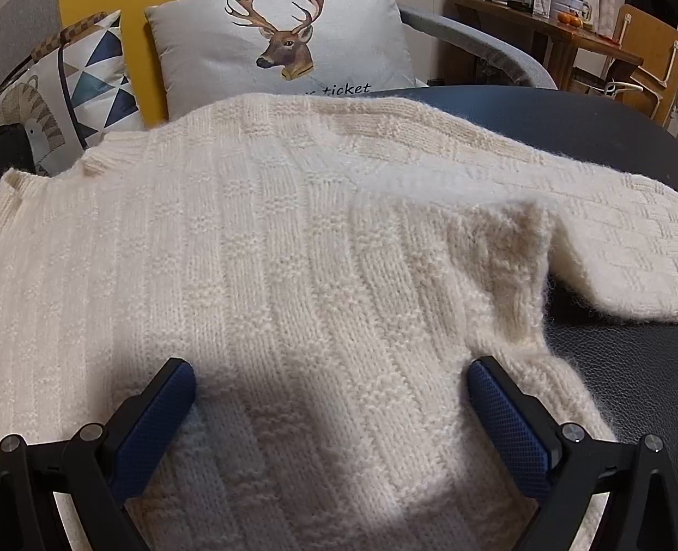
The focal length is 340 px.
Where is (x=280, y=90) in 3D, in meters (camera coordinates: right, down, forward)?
(-0.102, -0.332, 0.530)

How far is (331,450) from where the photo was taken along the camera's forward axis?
0.087 m

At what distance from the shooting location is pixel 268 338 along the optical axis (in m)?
0.106

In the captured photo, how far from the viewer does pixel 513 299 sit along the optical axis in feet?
0.360

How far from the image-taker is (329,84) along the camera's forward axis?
21.80 inches

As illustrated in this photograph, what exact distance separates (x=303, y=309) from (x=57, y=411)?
0.105 meters

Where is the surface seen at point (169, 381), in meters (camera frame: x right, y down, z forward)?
(-0.049, 0.031, 0.085)

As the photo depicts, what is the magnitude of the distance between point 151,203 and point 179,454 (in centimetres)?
11.8

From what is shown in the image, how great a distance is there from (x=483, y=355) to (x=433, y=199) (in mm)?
68

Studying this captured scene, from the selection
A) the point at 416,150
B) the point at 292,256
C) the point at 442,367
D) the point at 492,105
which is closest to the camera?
the point at 442,367

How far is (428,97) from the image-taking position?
0.239 m

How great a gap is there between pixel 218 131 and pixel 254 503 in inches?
7.39

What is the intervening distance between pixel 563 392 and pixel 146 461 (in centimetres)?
12.8

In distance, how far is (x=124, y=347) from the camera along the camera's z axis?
10.3 centimetres

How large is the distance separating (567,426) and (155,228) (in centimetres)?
16.9

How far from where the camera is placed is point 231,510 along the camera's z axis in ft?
0.247

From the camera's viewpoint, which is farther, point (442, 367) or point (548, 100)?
point (548, 100)

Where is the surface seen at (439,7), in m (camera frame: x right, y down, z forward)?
(0.364, -0.929, 0.856)

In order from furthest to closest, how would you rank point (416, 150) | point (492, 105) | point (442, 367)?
point (492, 105), point (416, 150), point (442, 367)

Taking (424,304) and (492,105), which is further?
(492,105)

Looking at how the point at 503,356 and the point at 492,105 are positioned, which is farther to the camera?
the point at 492,105

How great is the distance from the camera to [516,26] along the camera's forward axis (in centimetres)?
78.6

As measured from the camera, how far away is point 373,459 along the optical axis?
0.086m
